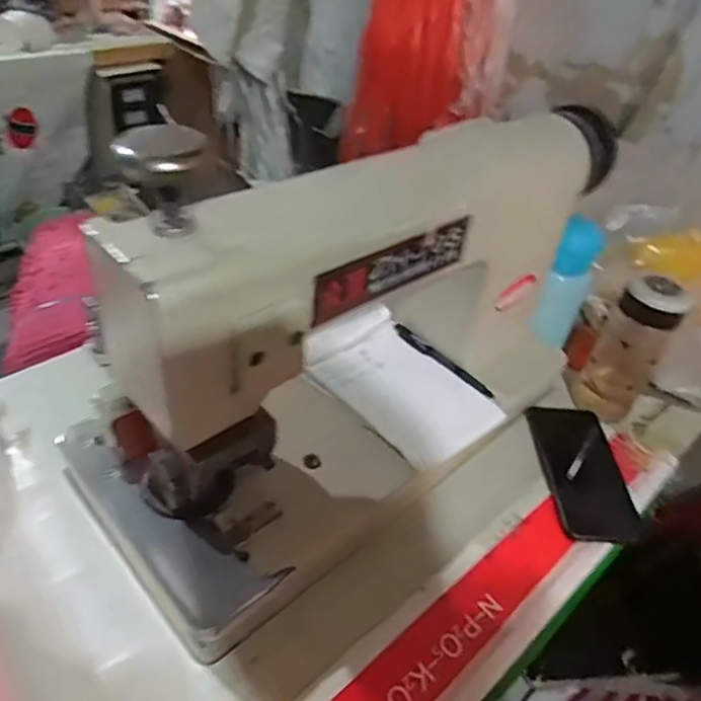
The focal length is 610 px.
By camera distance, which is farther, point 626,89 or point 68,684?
point 626,89

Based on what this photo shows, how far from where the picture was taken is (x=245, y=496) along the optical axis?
0.51 m

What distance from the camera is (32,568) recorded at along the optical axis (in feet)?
1.60

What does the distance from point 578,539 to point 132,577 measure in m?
0.40

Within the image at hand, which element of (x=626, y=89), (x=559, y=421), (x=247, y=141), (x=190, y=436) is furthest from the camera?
(x=247, y=141)

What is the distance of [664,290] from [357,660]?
1.480 feet

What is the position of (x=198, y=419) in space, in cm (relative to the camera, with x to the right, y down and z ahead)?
(-10.3, 4.7, 41.2)

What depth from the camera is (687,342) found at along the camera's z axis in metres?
0.65

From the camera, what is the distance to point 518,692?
3.568 ft

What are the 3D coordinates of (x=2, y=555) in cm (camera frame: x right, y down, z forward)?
(-27.3, 16.1, 47.9)

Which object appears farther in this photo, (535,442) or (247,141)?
(247,141)

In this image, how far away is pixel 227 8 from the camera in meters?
1.44

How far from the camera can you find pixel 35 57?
53.20 inches

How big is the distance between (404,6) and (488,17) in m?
0.14

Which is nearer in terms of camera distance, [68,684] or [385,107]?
[68,684]

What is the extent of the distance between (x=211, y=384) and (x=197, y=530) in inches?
5.99

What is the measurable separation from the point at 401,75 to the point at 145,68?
2.476 feet

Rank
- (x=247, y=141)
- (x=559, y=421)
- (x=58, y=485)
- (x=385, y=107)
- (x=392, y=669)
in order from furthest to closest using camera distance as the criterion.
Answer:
(x=247, y=141), (x=385, y=107), (x=559, y=421), (x=58, y=485), (x=392, y=669)

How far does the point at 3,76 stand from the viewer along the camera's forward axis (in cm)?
131.8

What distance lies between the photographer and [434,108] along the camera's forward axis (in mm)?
1077

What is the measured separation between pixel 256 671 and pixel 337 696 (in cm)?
6.3

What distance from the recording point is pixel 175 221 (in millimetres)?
360

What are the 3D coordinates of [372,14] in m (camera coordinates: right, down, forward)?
(0.038, -0.582, 1.059)
